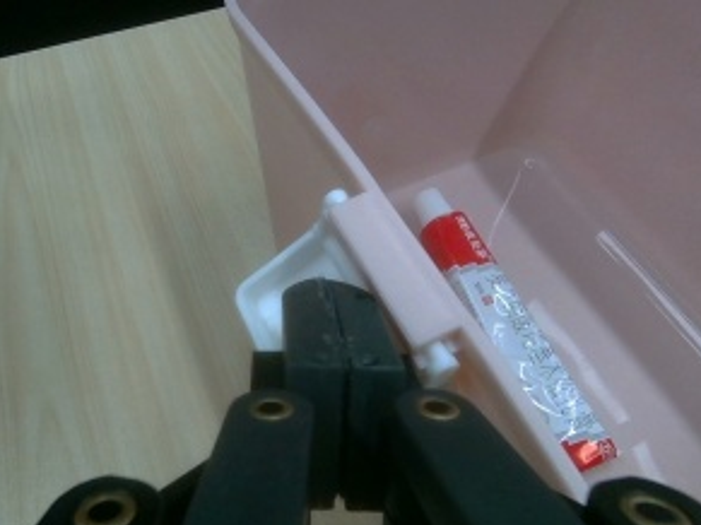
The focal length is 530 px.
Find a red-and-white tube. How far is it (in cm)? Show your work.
Position in the image: (511, 331)
Edge pixels: (421, 196), (603, 460)
Apparent span = sqrt((603 - 421)^2 + (460 - 196)^2) = 321 px
True span: about 12.7 cm
Depth = focal length * true span / apparent span = 530 * 12.7 / 321 = 21.0 cm
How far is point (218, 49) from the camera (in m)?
0.323
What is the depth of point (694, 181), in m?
0.201
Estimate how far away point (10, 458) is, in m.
0.197
